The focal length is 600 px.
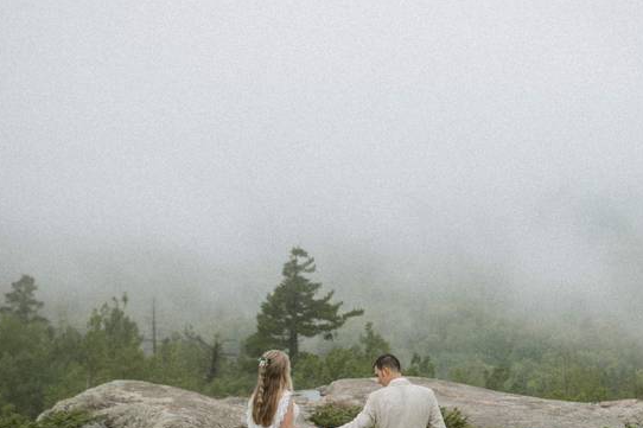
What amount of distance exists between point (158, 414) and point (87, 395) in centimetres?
356

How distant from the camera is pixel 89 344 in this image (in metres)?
54.7

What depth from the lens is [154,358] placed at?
57503 mm

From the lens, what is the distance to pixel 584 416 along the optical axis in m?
18.9

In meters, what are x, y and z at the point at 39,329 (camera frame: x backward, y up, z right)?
(-80.93, -15.57, -36.72)

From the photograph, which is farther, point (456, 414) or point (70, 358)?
point (70, 358)

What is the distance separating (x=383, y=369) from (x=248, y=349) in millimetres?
45521

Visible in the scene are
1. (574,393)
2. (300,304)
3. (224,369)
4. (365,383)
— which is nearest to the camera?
(365,383)

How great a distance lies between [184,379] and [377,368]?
5185 centimetres

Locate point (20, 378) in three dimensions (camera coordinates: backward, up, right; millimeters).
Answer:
(-64782, -17783, -31579)

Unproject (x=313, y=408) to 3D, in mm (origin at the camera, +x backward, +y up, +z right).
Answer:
(-17526, -5885, -211)

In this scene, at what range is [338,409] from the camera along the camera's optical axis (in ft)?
54.2

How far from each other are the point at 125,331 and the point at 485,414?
186 ft

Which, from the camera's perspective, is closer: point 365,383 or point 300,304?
point 365,383

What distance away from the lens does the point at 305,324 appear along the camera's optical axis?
50.1 m

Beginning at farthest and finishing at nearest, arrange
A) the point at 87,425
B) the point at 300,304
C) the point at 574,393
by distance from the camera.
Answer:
1. the point at 574,393
2. the point at 300,304
3. the point at 87,425

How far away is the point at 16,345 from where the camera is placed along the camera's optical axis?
75.0m

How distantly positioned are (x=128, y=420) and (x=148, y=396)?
1.97 metres

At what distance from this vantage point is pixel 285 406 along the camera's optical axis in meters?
7.26

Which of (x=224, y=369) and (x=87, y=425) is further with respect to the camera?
(x=224, y=369)

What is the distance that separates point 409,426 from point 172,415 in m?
7.43

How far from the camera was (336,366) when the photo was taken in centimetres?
4468

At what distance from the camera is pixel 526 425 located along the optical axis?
60.2ft
